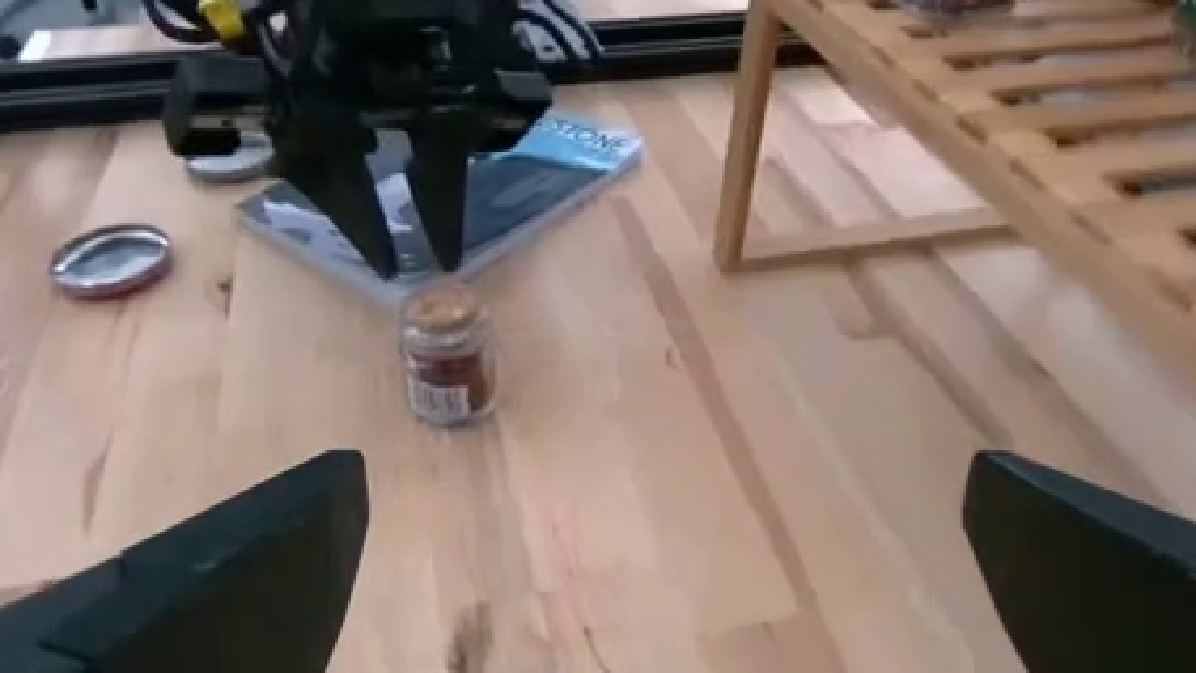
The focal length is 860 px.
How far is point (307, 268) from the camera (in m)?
0.47
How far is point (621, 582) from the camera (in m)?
0.33
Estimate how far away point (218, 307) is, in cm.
44.3
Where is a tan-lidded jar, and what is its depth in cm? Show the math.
Pixel: (443, 320)
Edge pixels: (440, 283), (455, 421)
Size in pixels = √((455 - 440)² + (421 - 283)²) = 139 px
Physical size ≈ 6.1 cm
Depth = focal length · physical size / size in pixels = 860 · 6.1 / 139 = 37.7 cm
